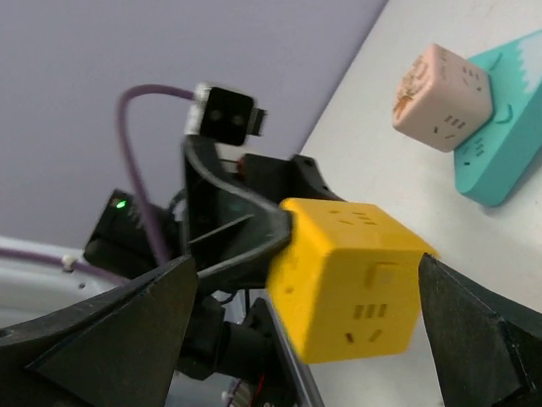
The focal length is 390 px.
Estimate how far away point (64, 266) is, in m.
0.346
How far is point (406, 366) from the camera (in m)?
0.316
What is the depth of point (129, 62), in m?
0.597
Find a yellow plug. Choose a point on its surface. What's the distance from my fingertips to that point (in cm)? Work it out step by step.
Where the fingertips would meet: at (305, 267), depth ≈ 14.9 cm
Yellow plug: at (343, 284), depth ≈ 16.7 cm
Forward = object depth - fingertip depth = 16.7 - 14.9 = 1.8 cm
Right of the fingertips ≈ 1.6 cm
Down from the fingertips ≈ 1.0 cm
Total distance = √(forward² + right² + down²) = √(1.8² + 1.6² + 1.0²) = 2.6 cm
